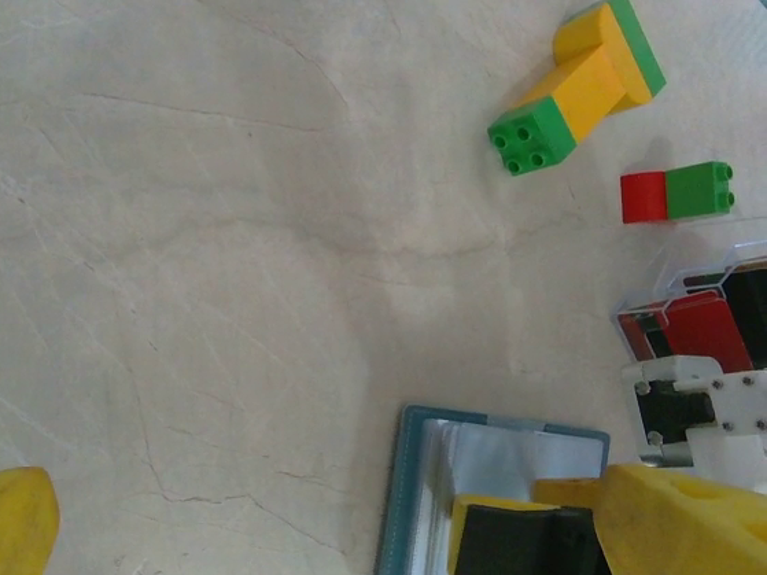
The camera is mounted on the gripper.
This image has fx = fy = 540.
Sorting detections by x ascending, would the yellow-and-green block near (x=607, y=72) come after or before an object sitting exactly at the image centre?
after
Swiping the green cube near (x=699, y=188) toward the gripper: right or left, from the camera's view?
left
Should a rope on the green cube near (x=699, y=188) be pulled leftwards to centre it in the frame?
yes
